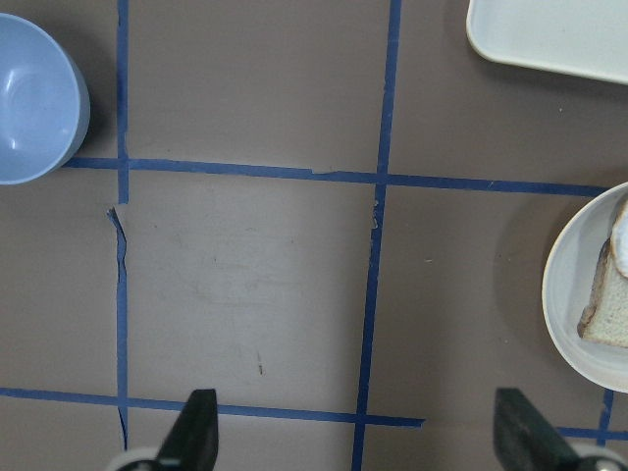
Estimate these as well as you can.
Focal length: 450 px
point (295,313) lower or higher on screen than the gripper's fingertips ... Higher
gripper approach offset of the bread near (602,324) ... 25 cm
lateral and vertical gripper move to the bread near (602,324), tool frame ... Right by 25 cm, then down by 5 cm
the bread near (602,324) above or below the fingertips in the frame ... Above
